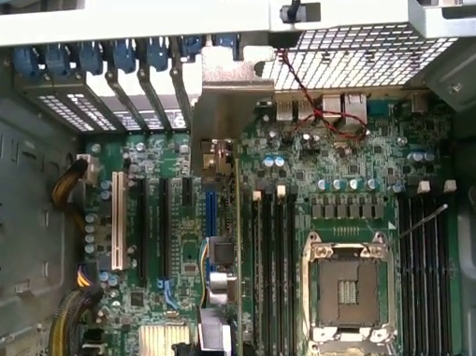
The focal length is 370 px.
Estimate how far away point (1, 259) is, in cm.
22.4
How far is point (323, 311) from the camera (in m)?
0.312
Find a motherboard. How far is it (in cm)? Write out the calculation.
Location: (350, 291)
Endpoints: (97, 271), (457, 267)
Span in the image = √((457 − 97)² + (271 − 267)²) = 360 px
True span ≈ 30.8 cm
Depth = focal length × true span / span in the image = 370 × 30.8 / 360 = 31.7 cm
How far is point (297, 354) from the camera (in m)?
0.312
